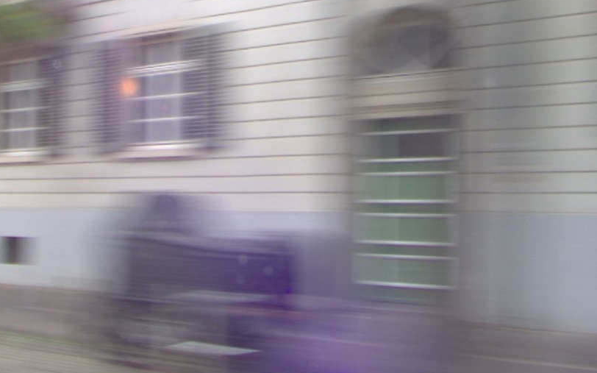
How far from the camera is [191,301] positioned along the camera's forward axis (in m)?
4.94

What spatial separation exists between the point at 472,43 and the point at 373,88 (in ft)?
17.5

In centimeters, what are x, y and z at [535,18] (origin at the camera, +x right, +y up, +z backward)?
(265, 182, -851)

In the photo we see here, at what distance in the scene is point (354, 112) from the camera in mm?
9655

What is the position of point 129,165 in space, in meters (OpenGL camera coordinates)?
(-2.55, 0.31, -10.72)

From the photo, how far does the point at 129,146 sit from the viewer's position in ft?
35.5

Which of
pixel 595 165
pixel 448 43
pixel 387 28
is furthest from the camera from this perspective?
pixel 387 28

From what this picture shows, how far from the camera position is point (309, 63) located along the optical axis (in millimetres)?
9451

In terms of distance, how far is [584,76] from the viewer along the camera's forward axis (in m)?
8.29

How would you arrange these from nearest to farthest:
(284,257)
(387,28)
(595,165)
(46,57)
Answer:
(284,257) < (595,165) < (387,28) < (46,57)

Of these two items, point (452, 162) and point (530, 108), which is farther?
point (530, 108)

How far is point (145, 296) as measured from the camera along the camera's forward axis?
18.7 feet

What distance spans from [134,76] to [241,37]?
6.62 feet

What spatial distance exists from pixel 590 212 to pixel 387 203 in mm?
2438

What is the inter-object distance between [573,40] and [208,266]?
5227mm

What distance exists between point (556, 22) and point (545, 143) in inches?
51.2

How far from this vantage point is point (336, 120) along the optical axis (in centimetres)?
952

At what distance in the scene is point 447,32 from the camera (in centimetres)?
429

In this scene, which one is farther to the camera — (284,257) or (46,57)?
(46,57)

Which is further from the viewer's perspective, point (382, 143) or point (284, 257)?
point (382, 143)

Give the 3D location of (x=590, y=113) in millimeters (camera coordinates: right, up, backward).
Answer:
(3151, 767, -8297)

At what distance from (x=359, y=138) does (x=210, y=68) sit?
228cm

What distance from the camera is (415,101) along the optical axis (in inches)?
365
